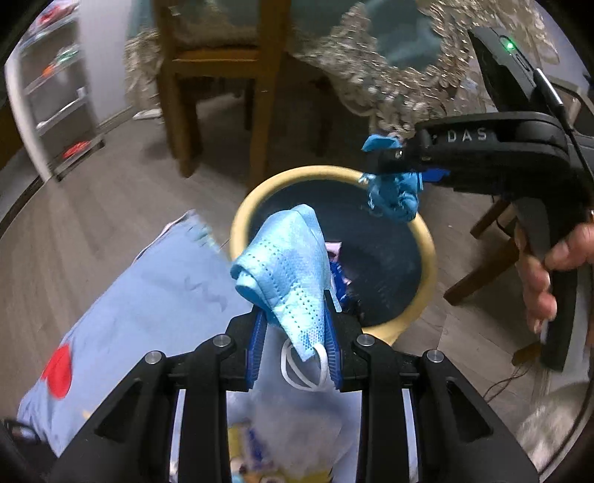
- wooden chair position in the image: <219, 74>
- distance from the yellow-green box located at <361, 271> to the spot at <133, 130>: Not in this picture
